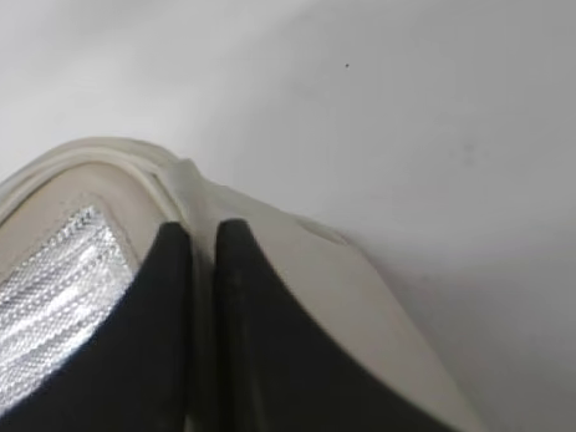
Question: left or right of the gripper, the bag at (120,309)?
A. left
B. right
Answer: A

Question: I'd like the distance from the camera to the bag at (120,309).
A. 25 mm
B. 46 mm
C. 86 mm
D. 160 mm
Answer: C

